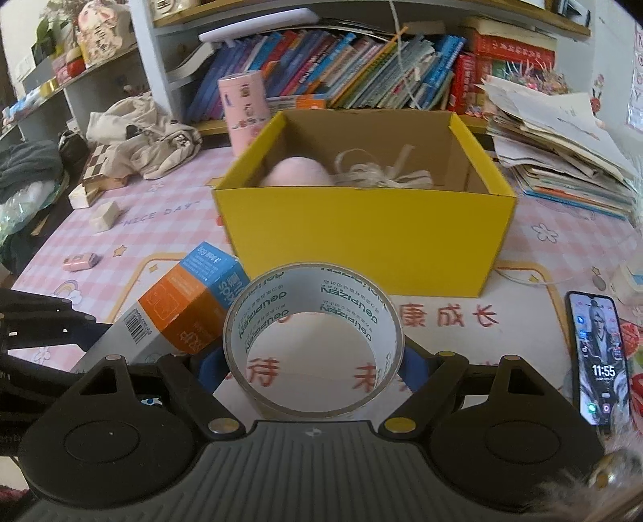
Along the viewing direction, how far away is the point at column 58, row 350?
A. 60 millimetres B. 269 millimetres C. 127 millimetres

B

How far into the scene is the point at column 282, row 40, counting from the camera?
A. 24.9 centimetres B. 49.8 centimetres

B

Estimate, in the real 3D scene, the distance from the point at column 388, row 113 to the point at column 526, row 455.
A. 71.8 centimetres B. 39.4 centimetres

B

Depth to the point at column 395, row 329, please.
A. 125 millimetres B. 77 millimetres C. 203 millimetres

A

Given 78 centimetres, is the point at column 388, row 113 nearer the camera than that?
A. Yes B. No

A

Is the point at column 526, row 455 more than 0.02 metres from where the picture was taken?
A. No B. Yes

B

